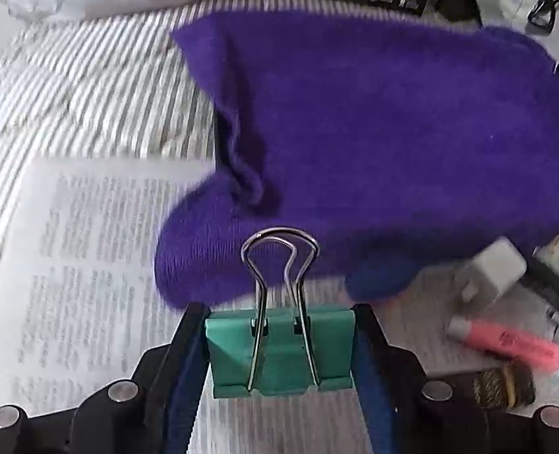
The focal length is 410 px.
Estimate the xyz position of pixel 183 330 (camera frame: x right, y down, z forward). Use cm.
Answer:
(-2.5, 2.7, 10.0)

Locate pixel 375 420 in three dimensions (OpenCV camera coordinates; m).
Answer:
(0.021, 0.042, 0.079)

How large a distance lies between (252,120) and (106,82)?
123 millimetres

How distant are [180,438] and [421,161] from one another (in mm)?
232

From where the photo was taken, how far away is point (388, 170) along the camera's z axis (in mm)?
247

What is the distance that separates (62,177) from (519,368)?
277 millimetres

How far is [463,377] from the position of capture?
171 mm

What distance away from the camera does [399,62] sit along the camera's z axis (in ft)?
1.047

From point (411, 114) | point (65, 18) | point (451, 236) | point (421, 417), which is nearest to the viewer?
point (421, 417)

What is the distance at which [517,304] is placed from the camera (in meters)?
0.209

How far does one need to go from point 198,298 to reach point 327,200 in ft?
0.306

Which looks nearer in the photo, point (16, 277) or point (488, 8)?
point (16, 277)

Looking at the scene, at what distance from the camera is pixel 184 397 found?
0.081 m

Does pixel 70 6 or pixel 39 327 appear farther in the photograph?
pixel 70 6

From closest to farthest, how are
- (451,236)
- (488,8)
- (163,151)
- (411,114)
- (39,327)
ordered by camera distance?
(39,327), (451,236), (163,151), (411,114), (488,8)

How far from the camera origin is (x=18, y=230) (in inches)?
7.58

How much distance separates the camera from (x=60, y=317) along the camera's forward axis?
6.76 inches

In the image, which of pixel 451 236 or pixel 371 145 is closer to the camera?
pixel 451 236

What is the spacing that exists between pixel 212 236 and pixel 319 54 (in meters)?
0.205

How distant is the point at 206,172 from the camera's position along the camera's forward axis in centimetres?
23.4

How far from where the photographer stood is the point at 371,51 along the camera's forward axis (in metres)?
0.313

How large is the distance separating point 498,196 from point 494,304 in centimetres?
8.3

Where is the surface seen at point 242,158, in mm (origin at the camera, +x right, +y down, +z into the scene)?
(-19, -35, 205)
